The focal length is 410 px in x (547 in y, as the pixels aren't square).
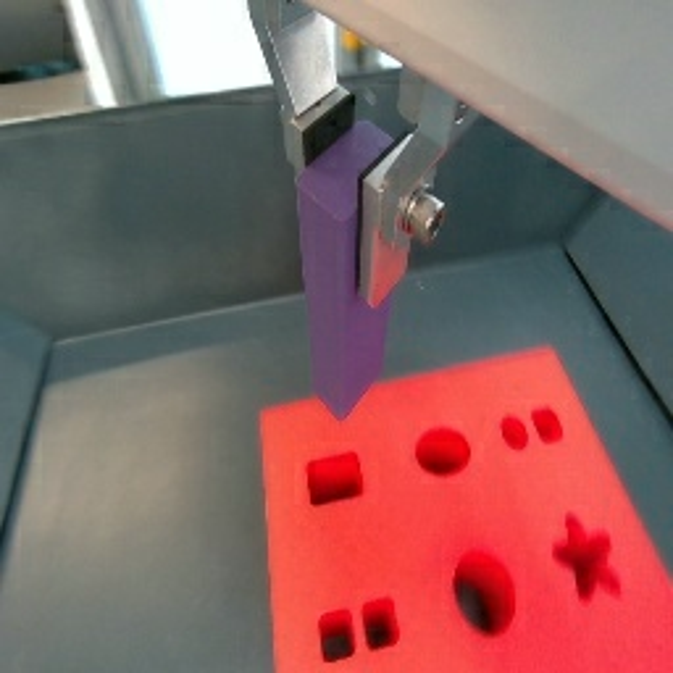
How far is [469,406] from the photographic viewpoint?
294mm

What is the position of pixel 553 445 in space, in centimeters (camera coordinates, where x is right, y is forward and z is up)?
(15.3, 27.8, -5.6)

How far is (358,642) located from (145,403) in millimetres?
236

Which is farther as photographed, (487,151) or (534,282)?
(534,282)

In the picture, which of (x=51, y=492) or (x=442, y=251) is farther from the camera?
(x=442, y=251)

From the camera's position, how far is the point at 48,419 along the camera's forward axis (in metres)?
0.351

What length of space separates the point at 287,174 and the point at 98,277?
186mm

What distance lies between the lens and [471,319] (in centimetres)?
39.9

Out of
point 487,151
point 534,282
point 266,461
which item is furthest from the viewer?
point 534,282

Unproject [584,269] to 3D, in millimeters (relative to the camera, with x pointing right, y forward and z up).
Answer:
(261, 415, 51)

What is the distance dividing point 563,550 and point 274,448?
0.621 ft

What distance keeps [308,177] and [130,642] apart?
0.266 metres

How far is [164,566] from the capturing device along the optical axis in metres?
0.291

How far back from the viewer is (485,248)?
0.434 m

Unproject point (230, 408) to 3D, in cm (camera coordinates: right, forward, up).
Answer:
(-8.5, 35.3, -4.7)

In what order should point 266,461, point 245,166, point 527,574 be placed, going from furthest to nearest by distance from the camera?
1. point 245,166
2. point 266,461
3. point 527,574

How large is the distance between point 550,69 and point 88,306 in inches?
16.20

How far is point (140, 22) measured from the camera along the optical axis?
1.151ft

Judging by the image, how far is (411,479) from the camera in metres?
0.268

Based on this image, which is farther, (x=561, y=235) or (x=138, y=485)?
(x=561, y=235)

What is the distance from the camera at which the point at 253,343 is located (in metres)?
0.388

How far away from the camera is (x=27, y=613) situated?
277 mm

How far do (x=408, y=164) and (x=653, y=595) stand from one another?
250 millimetres
